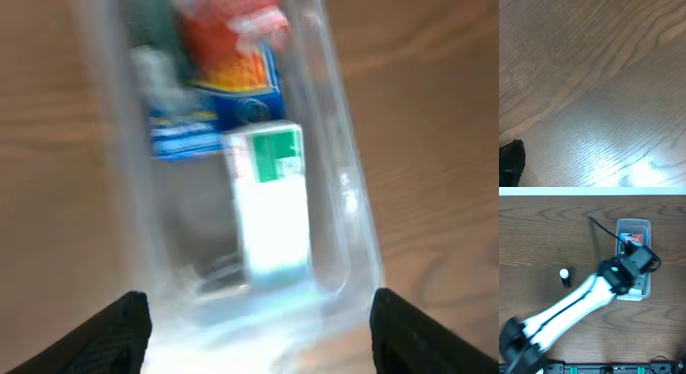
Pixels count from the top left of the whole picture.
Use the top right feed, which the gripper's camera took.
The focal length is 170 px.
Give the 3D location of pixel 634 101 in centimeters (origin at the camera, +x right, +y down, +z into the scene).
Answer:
(7.7, 1.5, 30.4)

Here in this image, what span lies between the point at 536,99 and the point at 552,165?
13.4 centimetres

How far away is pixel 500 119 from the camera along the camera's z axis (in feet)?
1.08

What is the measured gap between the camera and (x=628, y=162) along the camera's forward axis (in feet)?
1.06

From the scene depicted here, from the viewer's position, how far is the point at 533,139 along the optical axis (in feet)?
1.08

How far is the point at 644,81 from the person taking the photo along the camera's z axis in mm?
297

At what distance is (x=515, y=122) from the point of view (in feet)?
1.08

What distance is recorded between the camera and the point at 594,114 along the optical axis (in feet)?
1.03

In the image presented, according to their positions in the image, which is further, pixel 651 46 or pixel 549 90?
pixel 549 90

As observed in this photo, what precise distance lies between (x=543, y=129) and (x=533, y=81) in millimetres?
91

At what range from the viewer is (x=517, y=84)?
0.32 meters

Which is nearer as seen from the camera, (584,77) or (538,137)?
(584,77)

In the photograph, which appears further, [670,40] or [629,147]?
[629,147]

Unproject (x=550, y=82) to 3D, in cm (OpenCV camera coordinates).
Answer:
(-7.5, -1.9, 31.2)

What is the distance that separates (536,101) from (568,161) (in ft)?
0.43

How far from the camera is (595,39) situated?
29.4 cm

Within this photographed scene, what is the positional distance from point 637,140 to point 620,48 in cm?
17.3
